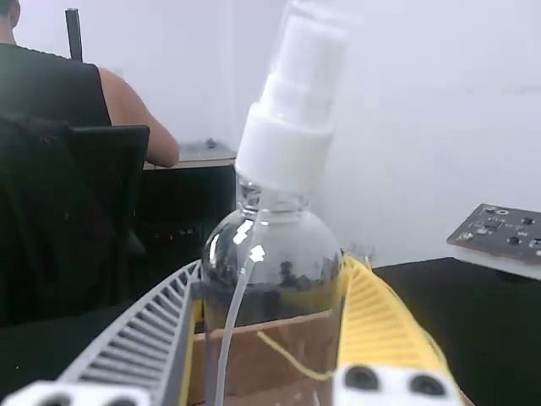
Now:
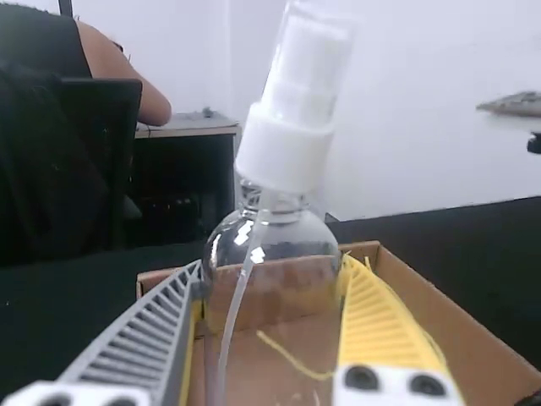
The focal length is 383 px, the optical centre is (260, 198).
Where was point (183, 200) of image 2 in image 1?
[186, 231]
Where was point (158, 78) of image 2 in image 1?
[163, 110]
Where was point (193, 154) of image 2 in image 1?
[196, 184]
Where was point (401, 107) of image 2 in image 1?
[400, 144]
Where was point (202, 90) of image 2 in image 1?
[205, 121]
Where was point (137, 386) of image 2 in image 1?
on the gripper
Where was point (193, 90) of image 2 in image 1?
[197, 121]
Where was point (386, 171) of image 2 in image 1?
[387, 205]
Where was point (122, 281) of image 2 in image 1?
hidden
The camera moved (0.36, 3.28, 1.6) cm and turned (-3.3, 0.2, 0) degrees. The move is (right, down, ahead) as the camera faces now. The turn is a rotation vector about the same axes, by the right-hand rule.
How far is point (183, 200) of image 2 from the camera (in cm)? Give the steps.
Match in image 1: (186, 231)
Lens distortion: small
Without the rotation = (186, 231) rotated by (3.3, -0.2, 0) degrees = (185, 209)
Disparity in y = 209 - 200 = 9 px, too small to triangulate
Depth by eye ≈ 163.8 cm
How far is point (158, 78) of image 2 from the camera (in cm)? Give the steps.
Match in image 1: (163, 110)
Lens distortion: small
Without the rotation = (163, 110) rotated by (3.3, -0.2, 0) degrees = (160, 86)
Disparity in y = 86 - 78 = 8 px, too small to triangulate
Depth by eye ≈ 169.0 cm
